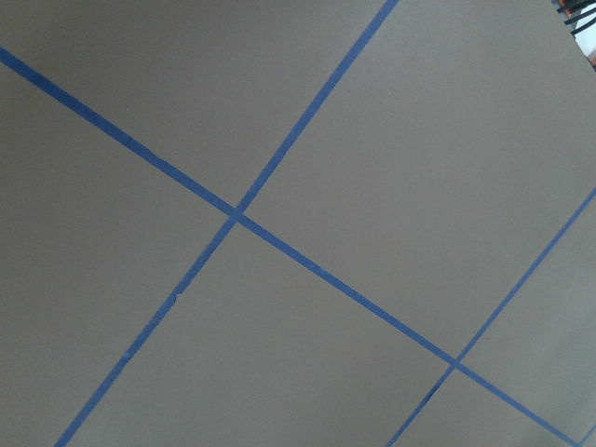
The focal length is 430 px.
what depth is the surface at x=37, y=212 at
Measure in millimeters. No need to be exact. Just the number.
378
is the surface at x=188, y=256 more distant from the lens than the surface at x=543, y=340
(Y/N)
N
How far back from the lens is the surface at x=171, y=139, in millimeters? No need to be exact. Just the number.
396
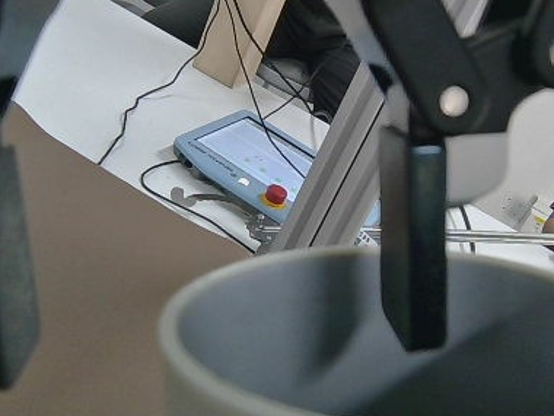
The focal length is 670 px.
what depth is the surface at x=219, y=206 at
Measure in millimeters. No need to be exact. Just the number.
901
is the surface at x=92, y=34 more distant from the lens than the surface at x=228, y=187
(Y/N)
Y
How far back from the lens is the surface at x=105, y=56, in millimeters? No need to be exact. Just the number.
1183
